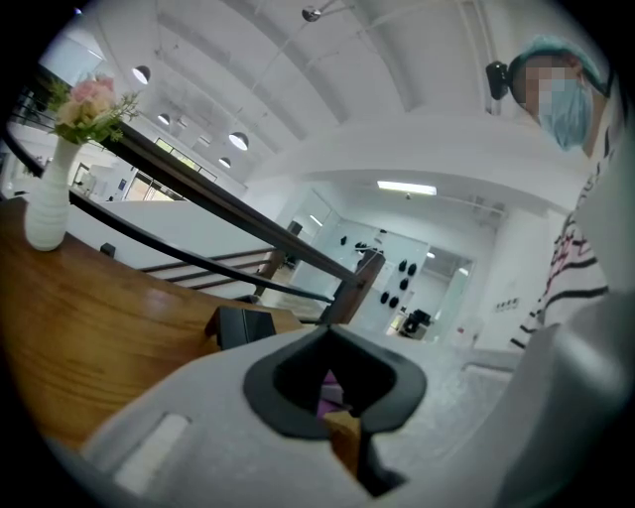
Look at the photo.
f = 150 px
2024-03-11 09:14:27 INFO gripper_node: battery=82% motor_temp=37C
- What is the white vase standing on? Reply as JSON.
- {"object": "white vase", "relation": "on", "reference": "wooden surface"}
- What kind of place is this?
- A bright indoor space with white walls
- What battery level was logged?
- 82%
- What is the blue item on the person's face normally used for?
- It covers the nose and mouth to help block germs and dust.
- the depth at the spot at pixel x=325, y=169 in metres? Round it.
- 2.4 m
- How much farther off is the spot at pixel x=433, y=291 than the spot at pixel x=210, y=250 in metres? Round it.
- 1.9 m
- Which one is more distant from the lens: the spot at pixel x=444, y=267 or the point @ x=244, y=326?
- The spot at pixel x=444, y=267
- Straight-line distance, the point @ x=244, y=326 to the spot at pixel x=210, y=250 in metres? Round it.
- 1.9 m
